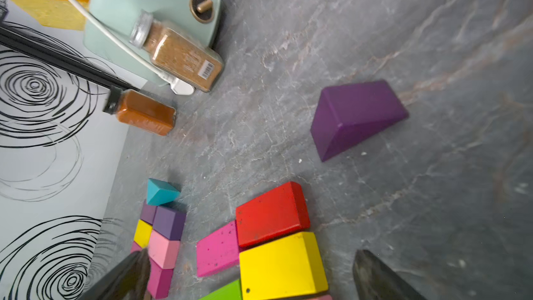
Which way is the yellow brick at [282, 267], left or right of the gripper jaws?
right
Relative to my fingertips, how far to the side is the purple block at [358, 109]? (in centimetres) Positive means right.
+6.1
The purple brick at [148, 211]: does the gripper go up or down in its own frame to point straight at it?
down
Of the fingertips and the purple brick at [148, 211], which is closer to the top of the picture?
the purple brick at [148, 211]
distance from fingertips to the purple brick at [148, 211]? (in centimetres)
28.3
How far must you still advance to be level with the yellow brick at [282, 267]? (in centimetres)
2.6
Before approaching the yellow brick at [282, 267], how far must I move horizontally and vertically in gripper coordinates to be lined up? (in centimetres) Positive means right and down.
(+1.9, +4.3)
